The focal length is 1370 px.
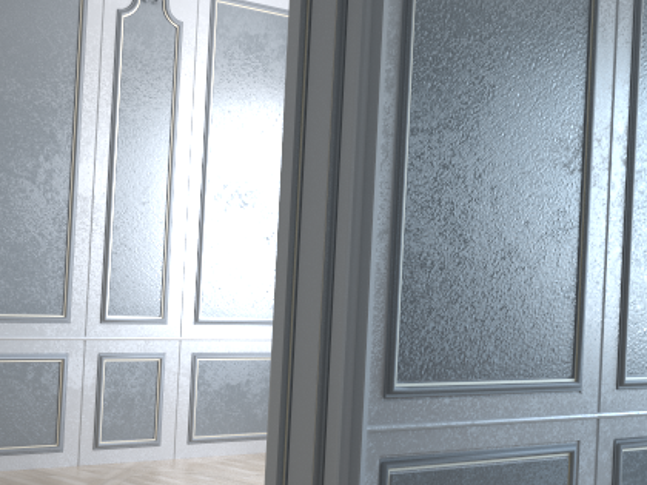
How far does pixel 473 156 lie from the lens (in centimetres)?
383

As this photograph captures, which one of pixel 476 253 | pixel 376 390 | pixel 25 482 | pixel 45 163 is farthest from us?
pixel 45 163

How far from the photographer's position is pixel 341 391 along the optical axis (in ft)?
11.7

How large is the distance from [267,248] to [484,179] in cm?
418

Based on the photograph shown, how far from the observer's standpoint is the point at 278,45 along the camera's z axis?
7992mm

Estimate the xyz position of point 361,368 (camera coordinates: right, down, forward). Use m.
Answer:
(0.10, 0.33, 3.57)

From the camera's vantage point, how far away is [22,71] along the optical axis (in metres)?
6.96

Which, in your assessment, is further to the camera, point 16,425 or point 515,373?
point 16,425

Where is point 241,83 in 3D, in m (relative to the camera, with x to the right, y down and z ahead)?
(-0.46, -0.90, 7.83)

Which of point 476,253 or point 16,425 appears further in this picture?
point 16,425

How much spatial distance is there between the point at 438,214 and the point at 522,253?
368 millimetres

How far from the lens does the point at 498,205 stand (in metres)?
3.90

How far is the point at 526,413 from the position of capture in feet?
13.1

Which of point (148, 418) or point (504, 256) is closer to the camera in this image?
point (504, 256)

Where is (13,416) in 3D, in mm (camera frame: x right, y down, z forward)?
(-1540, 868, 6959)

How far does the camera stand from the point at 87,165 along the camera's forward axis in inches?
284

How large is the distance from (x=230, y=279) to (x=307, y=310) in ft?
13.6

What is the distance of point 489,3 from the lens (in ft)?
12.7

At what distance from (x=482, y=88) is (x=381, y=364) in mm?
847

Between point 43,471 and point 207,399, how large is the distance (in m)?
1.09

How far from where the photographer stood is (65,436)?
715cm

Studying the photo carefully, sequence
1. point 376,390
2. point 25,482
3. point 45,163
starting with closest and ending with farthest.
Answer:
point 376,390, point 25,482, point 45,163

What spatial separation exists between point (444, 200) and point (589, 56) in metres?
0.77
